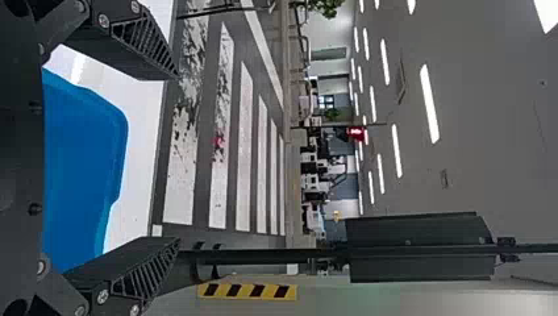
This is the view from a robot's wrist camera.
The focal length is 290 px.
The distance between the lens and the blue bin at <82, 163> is 0.36 meters.
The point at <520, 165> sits 2.41 meters from the camera.
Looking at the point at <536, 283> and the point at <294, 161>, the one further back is the point at <294, 161>.
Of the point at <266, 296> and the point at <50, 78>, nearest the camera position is the point at <50, 78>.
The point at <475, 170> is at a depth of 3.15 meters.
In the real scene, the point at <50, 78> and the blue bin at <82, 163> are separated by 0.11 meters, point to point.
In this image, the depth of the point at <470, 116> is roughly 3.20 meters.
